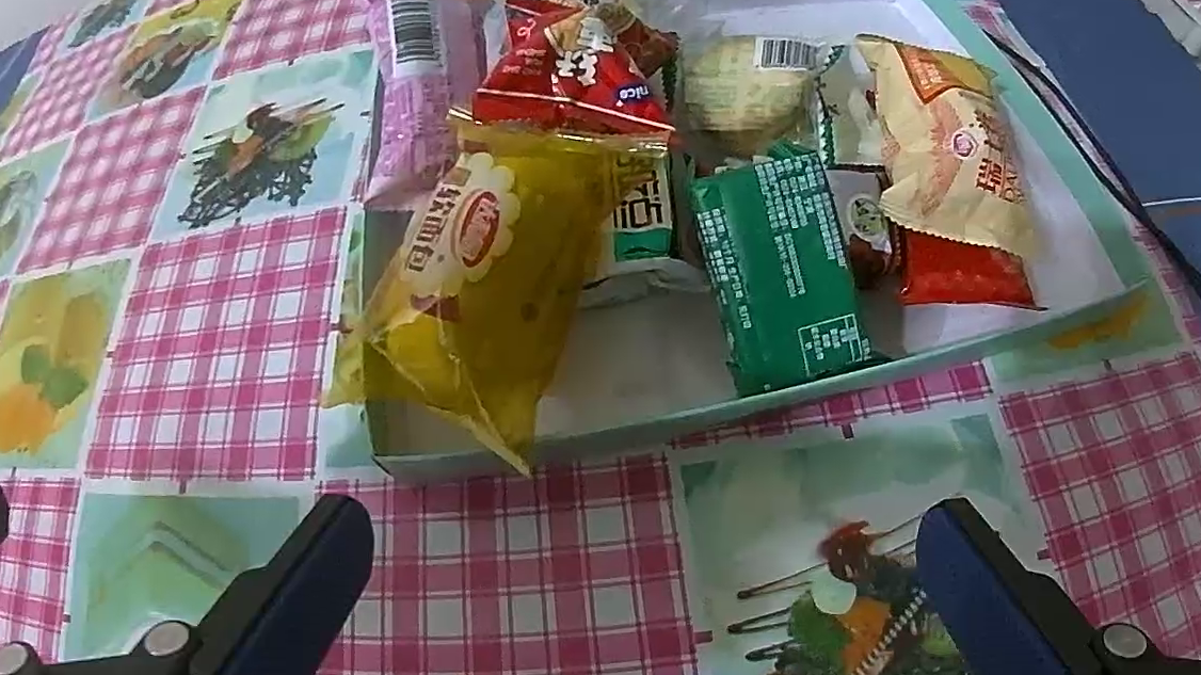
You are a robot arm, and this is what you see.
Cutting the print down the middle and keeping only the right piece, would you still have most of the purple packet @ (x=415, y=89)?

No

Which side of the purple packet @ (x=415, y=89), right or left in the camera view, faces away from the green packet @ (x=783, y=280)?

Left

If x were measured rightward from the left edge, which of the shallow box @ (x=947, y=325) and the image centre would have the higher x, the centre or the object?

The object

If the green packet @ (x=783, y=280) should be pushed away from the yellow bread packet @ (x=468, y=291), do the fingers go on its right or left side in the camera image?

Left

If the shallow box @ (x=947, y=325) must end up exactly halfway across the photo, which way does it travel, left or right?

Left

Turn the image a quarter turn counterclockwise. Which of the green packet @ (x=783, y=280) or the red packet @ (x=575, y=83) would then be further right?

The green packet

